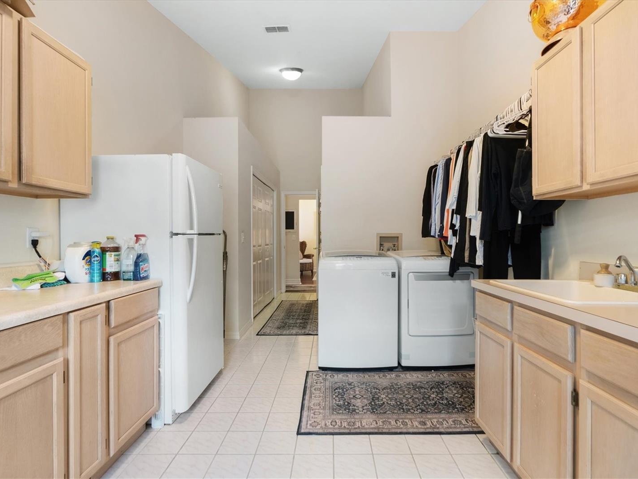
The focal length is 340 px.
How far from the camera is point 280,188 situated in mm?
6184

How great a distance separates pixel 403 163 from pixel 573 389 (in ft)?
9.97

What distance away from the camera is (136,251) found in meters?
2.08

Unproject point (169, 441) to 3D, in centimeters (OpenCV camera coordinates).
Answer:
(-85, 115, 200)

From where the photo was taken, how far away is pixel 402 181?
12.6 feet

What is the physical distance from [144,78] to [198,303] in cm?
207

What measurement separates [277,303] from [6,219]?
4.38m

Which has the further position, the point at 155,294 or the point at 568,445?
the point at 155,294

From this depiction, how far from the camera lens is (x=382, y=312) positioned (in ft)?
9.57

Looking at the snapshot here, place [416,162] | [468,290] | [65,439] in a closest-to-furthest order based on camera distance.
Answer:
[65,439]
[468,290]
[416,162]

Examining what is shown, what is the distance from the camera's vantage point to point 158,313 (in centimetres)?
214

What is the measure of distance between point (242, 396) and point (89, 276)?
1.31m

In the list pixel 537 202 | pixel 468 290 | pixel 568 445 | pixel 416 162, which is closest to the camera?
pixel 568 445

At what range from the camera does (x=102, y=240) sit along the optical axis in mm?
2140

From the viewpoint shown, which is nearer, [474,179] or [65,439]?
[65,439]

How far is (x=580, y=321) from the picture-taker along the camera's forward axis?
108 centimetres

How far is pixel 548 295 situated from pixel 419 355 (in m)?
1.79

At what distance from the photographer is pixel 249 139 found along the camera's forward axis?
439cm

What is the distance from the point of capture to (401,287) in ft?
9.61

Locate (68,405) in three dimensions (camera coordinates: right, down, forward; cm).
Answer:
(-101, 67, 142)

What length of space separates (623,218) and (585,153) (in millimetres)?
434

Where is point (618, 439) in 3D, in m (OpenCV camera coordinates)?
(0.87, 0.58, 0.96)
